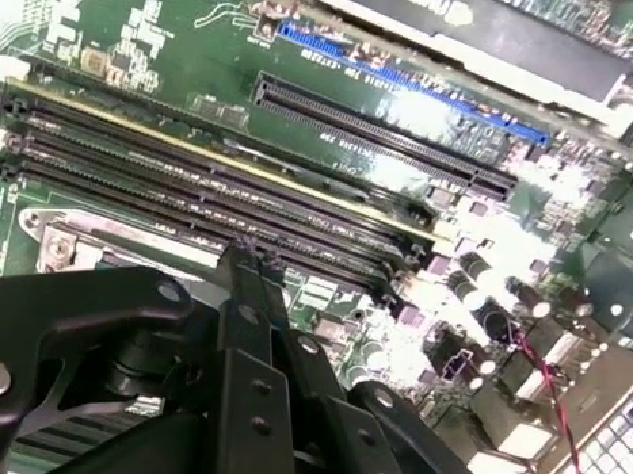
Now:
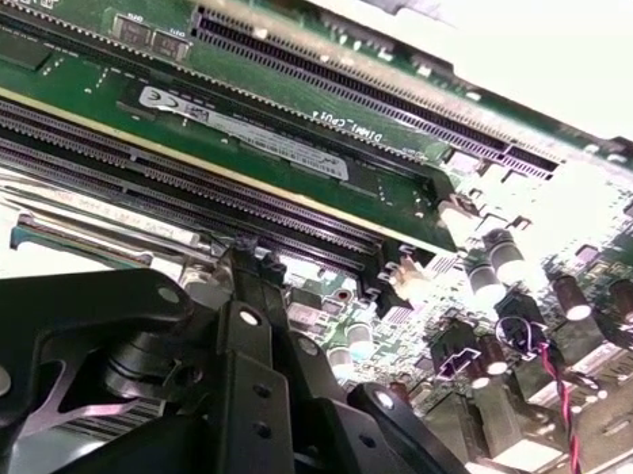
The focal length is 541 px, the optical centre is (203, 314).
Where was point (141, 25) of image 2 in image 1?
[214, 103]
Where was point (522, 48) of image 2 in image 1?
[497, 52]
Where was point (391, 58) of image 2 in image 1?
[430, 60]
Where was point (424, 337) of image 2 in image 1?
[425, 351]
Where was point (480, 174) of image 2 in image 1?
[454, 205]
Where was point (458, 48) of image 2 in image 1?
[465, 53]
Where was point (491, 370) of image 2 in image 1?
[483, 369]
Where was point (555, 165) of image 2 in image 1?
[506, 190]
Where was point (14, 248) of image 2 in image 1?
hidden
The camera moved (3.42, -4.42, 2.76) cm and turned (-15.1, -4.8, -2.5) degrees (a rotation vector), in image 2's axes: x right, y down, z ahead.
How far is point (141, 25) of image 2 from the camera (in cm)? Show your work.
Same point in image 1: (214, 103)
Lens distortion: small
With the camera's turn undone = (214, 103) rotated by (15.1, 4.8, 2.5) degrees = (279, -85)
Parallax in x = 279 − 141 = 138 px
Pixels from centre = 279 − 203 = 76 px
Depth = (focal length × move right − pixels from centre × move ahead) / parallax = (541 × 3.42 − 76 × 2.76) / 138 = (1850.22 − 209.76) / 138 = 1640.46 / 138 = 11.9 cm
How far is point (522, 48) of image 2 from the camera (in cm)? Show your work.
Same point in image 1: (497, 52)
Lens distortion: small
With the camera's turn undone = (497, 52) rotated by (15.1, 4.8, 2.5) degrees = (643, -161)
Parallax in y = -161 − 48 = -209 px
Pixels from centre = -161 − 314 = -475 px
Depth = (focal length × move down − pixels from centre × move ahead) / parallax = (541 × (-4.42) − (-475) × 2.76) / (-209) = (-2391.22 − (-1311)) / (-209) = -1080.22 / (-209) = 5.2 cm
